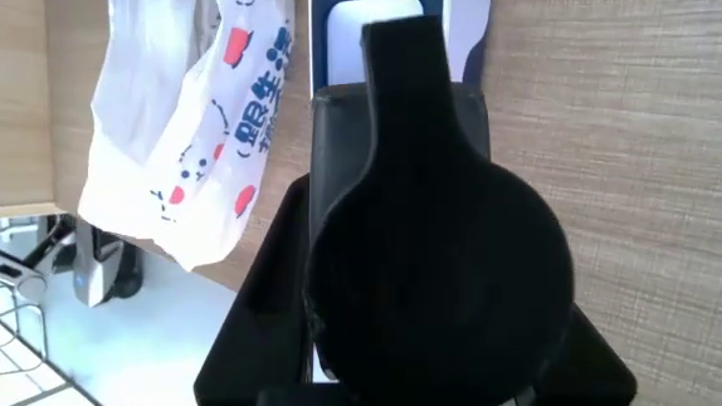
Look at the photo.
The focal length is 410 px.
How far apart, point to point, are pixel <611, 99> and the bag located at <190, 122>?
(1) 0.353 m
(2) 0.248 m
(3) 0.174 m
(2)
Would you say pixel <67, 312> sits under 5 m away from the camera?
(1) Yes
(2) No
(1)
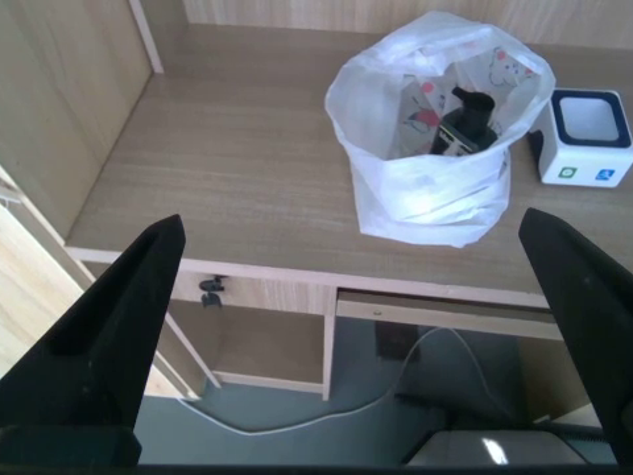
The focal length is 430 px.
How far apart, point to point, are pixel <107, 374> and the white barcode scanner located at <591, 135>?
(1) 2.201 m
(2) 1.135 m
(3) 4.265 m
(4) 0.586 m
(4)
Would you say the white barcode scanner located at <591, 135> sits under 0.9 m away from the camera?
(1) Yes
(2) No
(1)
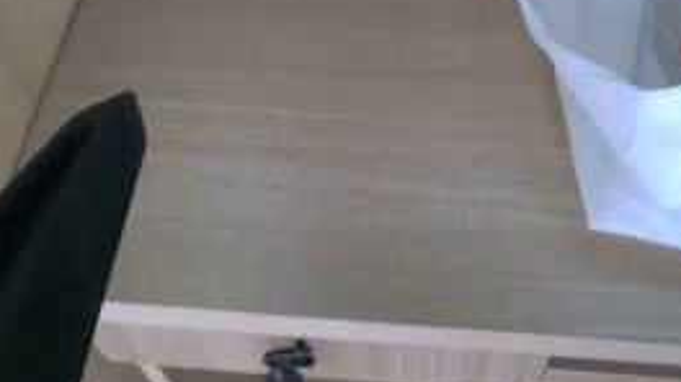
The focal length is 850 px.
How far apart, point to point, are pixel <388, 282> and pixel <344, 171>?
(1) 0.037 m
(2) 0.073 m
(2)
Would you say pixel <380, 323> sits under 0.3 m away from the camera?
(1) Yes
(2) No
(2)
